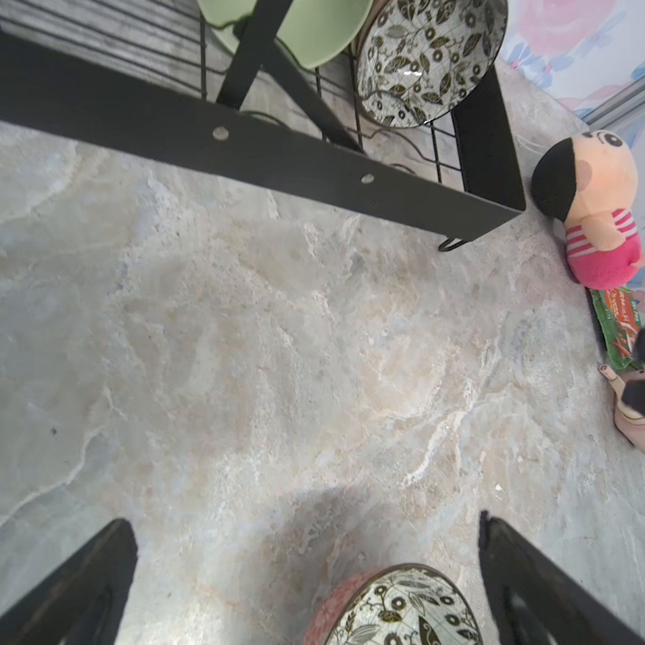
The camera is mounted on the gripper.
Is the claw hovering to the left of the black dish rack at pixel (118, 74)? nope
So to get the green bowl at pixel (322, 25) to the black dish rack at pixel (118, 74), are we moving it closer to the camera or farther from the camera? closer
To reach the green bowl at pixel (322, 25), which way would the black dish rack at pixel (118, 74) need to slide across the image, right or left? right
